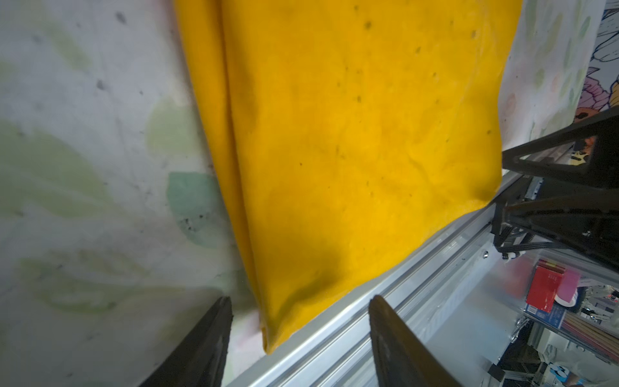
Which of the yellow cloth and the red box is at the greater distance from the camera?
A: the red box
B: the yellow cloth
A

